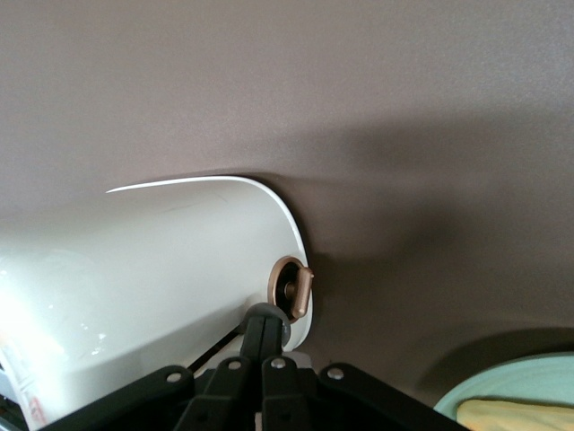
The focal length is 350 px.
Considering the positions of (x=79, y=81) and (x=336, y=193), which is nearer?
(x=336, y=193)

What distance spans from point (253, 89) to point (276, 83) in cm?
1.8

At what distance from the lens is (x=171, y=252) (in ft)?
0.506

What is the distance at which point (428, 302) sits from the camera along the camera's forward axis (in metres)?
0.209

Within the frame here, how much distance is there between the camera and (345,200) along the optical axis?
0.218m

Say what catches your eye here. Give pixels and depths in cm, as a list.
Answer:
- copper-ringed dial (293, 287): 20.3 cm
- cream toaster (161, 269): 14.6 cm
- toaster button (265, 311): 16.2 cm

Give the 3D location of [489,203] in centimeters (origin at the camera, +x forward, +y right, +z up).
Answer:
(17.8, 10.3, 0.7)

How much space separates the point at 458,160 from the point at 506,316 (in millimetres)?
90

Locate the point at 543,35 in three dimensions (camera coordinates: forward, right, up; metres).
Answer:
(0.151, 0.111, 0.079)

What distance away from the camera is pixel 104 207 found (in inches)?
6.78

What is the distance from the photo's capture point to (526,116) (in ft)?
0.528

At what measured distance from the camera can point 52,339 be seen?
116 millimetres

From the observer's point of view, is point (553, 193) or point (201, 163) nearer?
point (553, 193)

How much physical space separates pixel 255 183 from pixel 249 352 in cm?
12.7

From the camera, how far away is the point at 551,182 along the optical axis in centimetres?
16.3

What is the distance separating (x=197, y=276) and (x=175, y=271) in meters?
0.011

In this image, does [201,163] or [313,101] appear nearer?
[313,101]

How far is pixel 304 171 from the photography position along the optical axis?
227 mm
